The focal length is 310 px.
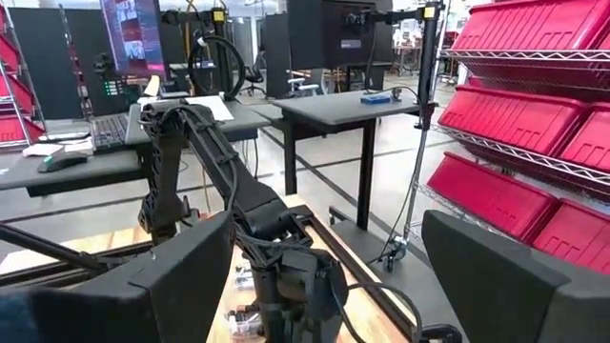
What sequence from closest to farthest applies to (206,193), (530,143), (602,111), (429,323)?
(602,111), (530,143), (429,323), (206,193)

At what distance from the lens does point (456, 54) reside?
1.308 meters

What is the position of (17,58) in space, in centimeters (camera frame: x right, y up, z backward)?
(-248.1, 98.1, -266.5)

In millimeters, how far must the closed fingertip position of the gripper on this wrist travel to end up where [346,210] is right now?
2259

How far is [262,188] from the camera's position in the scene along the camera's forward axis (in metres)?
0.406

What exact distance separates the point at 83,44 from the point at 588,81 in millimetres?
4564

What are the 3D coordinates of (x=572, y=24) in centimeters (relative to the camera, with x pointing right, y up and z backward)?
(84.4, 46.0, -95.9)

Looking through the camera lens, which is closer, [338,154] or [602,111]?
[602,111]

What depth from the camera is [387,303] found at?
1.889 ft

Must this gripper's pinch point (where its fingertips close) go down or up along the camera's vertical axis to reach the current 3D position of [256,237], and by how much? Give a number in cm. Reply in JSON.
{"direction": "down", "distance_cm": 6.1}

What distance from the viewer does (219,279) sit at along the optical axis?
0.298ft

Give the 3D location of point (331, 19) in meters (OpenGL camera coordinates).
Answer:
(0.116, 0.622, -1.261)

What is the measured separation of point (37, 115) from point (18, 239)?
10.073ft

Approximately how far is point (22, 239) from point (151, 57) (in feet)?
2.680

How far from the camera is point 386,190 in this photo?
260.0 centimetres

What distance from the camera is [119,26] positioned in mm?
1302

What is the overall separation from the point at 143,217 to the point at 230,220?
27.30 inches

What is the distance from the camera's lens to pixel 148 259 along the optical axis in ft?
0.224

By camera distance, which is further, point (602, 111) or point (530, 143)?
point (530, 143)

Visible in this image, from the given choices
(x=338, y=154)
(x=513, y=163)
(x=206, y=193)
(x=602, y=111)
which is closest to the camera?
(x=602, y=111)

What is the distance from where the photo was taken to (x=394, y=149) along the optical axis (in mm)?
3591

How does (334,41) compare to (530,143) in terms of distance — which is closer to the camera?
(530,143)

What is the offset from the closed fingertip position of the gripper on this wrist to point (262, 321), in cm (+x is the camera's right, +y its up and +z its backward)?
(-6.5, -18.5, -30.8)

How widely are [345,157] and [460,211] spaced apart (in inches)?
78.83

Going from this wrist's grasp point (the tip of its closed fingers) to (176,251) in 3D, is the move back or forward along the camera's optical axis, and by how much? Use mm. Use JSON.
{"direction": "back", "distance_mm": 37}

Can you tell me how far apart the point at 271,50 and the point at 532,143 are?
3955 millimetres

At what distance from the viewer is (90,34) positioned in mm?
3624
